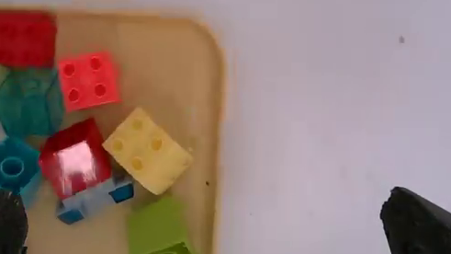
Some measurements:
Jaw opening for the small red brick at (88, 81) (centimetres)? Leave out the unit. 3.5
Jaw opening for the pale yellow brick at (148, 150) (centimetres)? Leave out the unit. 3.3
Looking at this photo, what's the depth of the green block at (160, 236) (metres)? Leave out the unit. 0.203
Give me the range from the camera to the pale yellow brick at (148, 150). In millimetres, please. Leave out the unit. 215
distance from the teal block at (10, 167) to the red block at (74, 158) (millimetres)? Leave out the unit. 41
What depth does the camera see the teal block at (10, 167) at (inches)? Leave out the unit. 8.4
